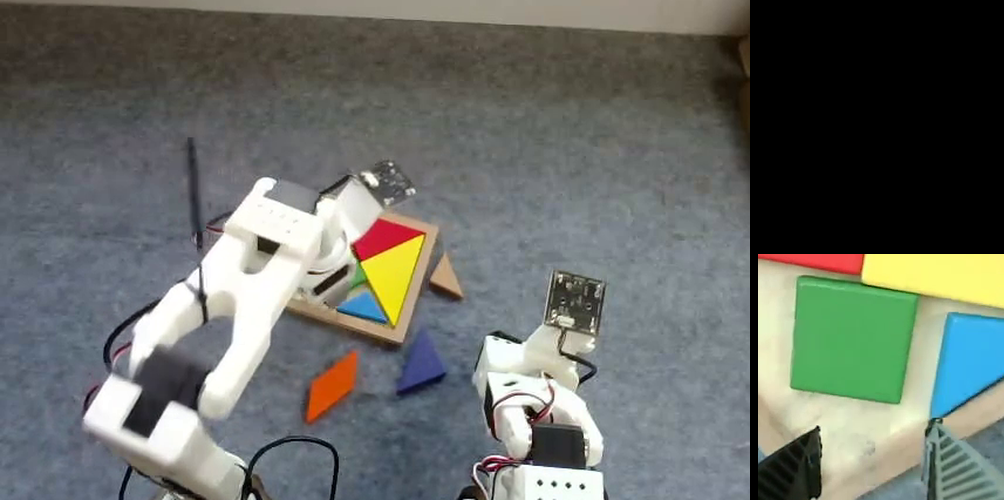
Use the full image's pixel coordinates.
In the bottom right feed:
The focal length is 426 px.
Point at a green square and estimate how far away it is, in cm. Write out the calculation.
Location: (853, 338)
Opposite edges: (793, 331), (908, 348)
Size in the image = √((908 − 793)² + (348 − 331)²) = 116 px
Real size ≈ 3.5 cm
Depth = focal length × real size / size in the image = 426 × 3.5 / 116 = 12.9 cm
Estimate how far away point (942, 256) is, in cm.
11.8
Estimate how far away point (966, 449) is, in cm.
11.0
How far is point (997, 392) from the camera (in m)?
0.133
